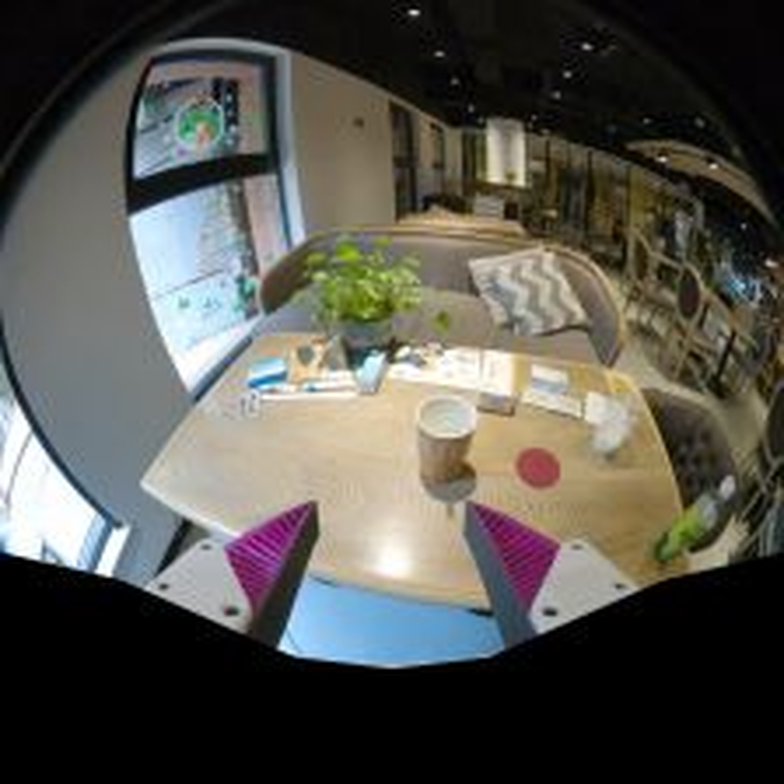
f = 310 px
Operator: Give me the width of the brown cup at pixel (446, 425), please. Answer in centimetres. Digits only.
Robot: 7.5
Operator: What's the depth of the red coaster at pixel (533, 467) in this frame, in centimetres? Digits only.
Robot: 50.8
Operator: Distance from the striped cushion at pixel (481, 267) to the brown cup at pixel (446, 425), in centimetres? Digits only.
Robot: 119.6
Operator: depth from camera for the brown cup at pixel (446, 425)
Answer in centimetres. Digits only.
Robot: 49.9
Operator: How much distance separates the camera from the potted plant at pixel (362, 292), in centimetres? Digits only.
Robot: 66.1
